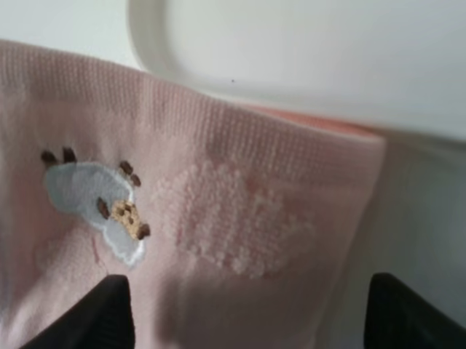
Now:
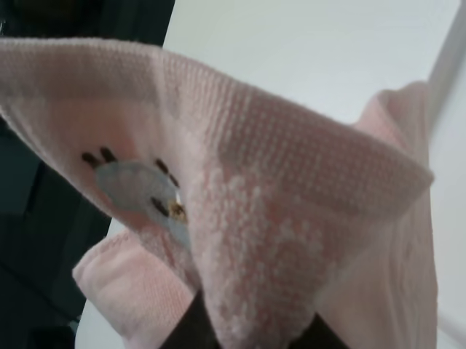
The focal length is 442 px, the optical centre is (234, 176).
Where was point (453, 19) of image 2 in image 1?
out of view
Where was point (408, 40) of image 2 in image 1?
out of view
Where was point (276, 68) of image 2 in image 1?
out of view
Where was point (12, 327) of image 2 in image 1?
out of view
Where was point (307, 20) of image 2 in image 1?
out of view
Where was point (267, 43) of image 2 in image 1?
out of view
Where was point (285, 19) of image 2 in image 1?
out of view
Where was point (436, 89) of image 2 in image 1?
out of view
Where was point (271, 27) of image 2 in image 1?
out of view
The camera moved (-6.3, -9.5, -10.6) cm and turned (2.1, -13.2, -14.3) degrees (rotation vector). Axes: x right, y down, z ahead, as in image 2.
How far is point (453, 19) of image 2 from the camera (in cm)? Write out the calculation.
Match in image 1: out of view, so can't triangulate
Estimated depth ≈ 28.4 cm
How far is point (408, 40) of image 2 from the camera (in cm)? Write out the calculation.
Match in image 1: out of view, so can't triangulate
Estimated depth ≈ 30.8 cm
